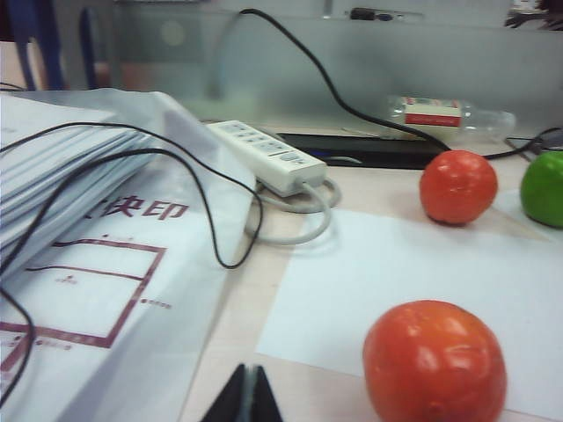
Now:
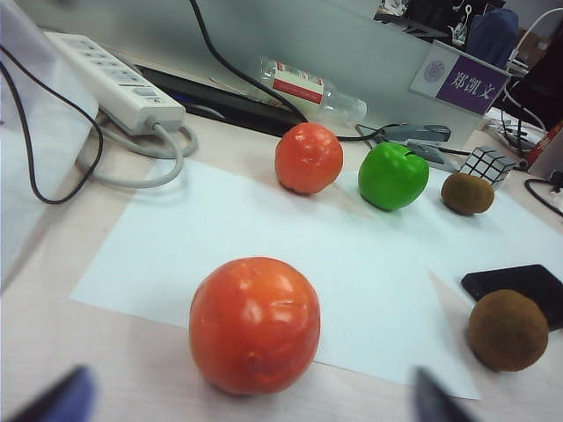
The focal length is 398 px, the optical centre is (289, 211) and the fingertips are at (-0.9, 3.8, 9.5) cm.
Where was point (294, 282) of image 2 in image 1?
[467, 325]
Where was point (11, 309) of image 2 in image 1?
[212, 365]
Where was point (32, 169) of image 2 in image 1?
[214, 241]
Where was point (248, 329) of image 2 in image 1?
[425, 378]
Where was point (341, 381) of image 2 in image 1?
out of view
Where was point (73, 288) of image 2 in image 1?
[257, 342]
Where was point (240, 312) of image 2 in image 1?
[414, 360]
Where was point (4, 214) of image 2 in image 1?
[199, 282]
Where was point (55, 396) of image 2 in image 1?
out of view
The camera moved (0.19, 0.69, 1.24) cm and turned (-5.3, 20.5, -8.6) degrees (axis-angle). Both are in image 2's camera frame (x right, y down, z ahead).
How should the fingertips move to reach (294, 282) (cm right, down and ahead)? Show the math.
Same point in image 1: (467, 325)
Lens distortion: small
With the camera's turn undone = (467, 325) rotated by (5.3, -20.5, 8.6) degrees = (298, 291)
Parallax in y = 291 - 282 = 9 px, too small to triangulate
Estimated depth: about 22.3 cm
Right of the camera = (x - centre x) * depth / focal length = (294 - 289) * 22.3 / 398 = 0.3 cm
Down from the camera = (y - centre y) * depth / focal length = (282 - 211) * 22.3 / 398 = 4.0 cm
From the fingertips = (right, down, depth) - fingertips = (0.3, 4.0, 22.3) - (-0.9, 3.8, 9.5) = (1.2, 0.2, 12.8) cm
Between the fingers? no
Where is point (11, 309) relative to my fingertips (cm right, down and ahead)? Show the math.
Same point in image 1: (212, 365)
Lens distortion: small
With the camera's turn undone = (212, 365) rotated by (5.3, -20.5, 8.6) degrees = (28, 318)
Parallax in x = 28 - 11 = 17 px
Pixels from centre = 28 - 289 = -261 px
Depth = (focal length * move right - pixels from centre * move ahead) / parallax = (398 * 0.19 - (-261) * 1.24) / 17 = (75.62 - (-323.64)) / 17 = 399.26 / 17 = 23.5 cm
Right of the camera = (x - centre x) * depth / focal length = (11 - 289) * 23.5 / 398 = -16.4 cm
Down from the camera = (y - centre y) * depth / focal length = (309 - 211) * 23.5 / 398 = 5.8 cm
From the fingertips = (right, down, depth) - fingertips = (-16.4, 5.8, 23.5) - (-0.9, 3.8, 9.5) = (-15.5, 2.0, 14.0) cm
Between the fingers? no
